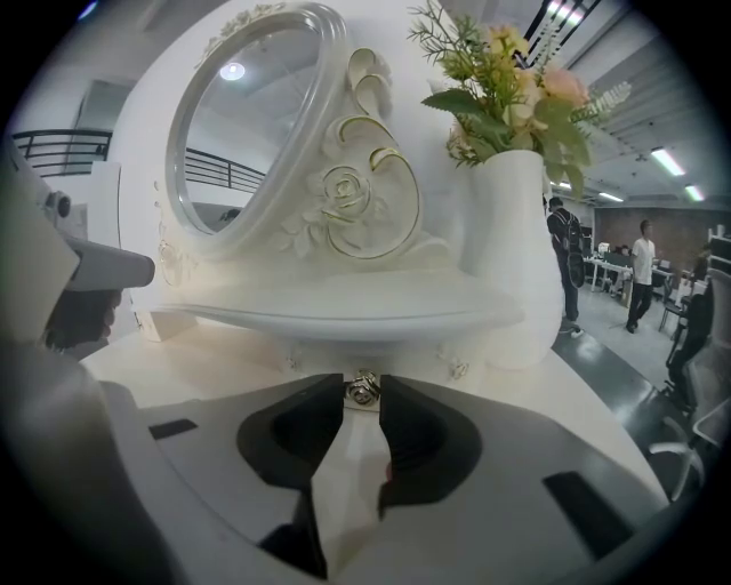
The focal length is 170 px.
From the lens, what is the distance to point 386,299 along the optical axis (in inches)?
4.13

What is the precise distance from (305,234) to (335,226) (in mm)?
47

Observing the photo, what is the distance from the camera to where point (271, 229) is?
218 mm

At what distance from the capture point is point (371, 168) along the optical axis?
176 mm

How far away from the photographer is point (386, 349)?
0.340 feet

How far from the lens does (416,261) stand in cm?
19.6

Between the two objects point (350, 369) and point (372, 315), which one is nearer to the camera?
point (372, 315)

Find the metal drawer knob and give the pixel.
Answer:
(363, 391)

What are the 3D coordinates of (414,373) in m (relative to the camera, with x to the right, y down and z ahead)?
(0.031, 0.055, 0.104)

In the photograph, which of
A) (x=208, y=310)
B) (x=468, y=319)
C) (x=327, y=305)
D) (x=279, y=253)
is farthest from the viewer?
(x=279, y=253)

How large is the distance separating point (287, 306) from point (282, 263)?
15.2cm

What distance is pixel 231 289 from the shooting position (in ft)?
0.82

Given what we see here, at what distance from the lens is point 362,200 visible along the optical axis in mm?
172

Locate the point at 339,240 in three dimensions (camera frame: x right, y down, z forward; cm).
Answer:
(-3.3, -5.9, 20.1)

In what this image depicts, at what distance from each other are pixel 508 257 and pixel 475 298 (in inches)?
2.73

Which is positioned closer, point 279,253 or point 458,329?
point 458,329

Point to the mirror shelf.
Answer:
[342, 307]

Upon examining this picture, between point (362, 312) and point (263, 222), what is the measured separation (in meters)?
0.21

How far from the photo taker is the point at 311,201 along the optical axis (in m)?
0.20
